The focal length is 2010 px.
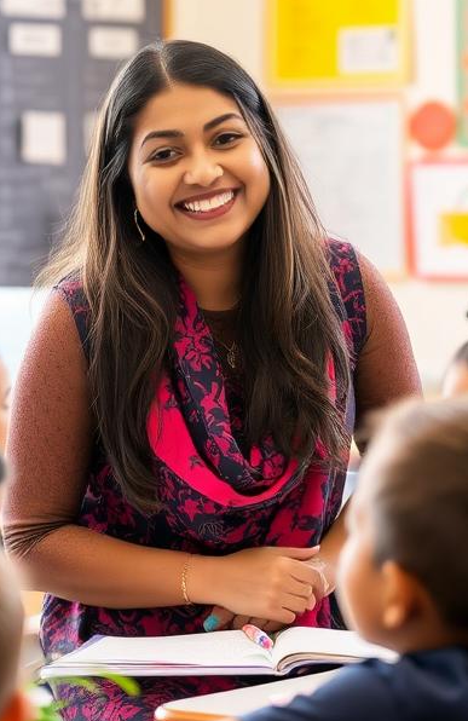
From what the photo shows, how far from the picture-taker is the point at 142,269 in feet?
7.84

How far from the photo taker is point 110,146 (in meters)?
2.42

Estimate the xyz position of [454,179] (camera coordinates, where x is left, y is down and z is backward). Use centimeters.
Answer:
(-65, -54, -595)

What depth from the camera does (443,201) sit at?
5978 millimetres

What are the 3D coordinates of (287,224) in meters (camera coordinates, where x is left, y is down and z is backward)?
(-0.06, -0.16, -2.39)

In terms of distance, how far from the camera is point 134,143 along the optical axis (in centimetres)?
237

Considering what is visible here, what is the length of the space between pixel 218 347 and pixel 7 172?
3.85 metres

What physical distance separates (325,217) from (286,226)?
12.7ft

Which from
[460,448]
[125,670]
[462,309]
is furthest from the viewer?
[462,309]

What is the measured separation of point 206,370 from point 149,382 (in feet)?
0.23

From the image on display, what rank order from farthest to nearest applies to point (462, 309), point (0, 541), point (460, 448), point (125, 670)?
point (462, 309) > point (0, 541) > point (125, 670) > point (460, 448)

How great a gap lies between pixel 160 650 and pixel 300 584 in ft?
0.71

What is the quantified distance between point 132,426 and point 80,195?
1.15 feet

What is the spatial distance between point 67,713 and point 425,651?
2.81 ft

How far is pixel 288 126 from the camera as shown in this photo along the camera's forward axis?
6.29m

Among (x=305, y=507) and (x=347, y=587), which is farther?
(x=305, y=507)

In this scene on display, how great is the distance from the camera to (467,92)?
591 cm

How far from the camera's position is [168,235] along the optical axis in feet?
7.71

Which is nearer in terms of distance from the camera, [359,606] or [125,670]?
[359,606]

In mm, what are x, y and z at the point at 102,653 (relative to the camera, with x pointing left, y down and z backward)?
(134, 298, -2057)

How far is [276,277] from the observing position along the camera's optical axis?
7.77 ft

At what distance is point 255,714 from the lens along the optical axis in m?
1.56

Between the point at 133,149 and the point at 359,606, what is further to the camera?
the point at 133,149
